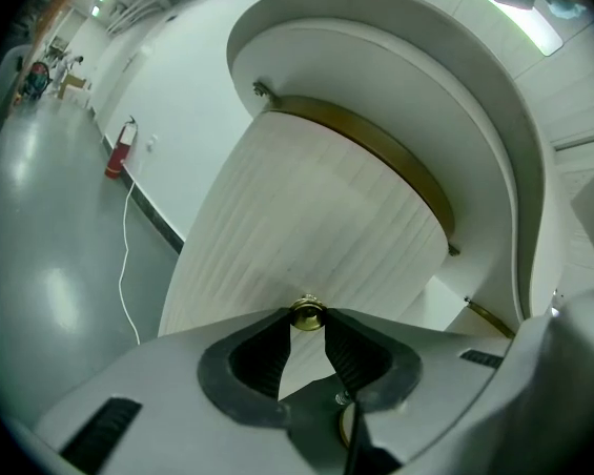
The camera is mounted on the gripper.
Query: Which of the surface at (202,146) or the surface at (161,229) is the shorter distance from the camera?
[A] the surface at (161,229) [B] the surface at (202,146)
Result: B
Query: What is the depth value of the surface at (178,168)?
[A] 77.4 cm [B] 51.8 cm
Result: A
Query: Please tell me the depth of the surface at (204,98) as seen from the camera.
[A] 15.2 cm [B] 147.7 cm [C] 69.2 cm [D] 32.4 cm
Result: C
